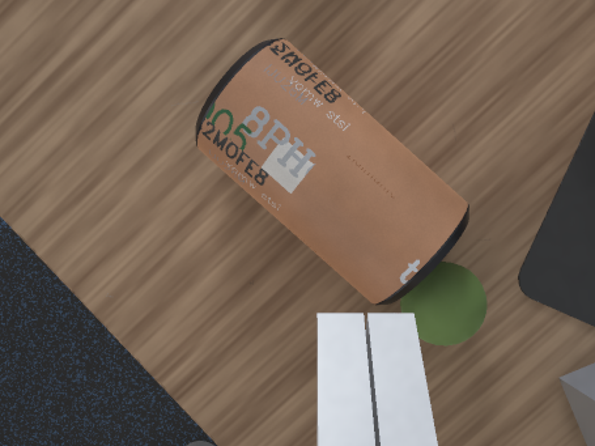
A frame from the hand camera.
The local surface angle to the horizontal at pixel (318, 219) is 38°.
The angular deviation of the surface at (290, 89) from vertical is 67°.
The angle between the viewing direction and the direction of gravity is 3°.
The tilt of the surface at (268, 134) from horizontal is 13°.
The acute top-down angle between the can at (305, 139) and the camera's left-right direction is 42°.
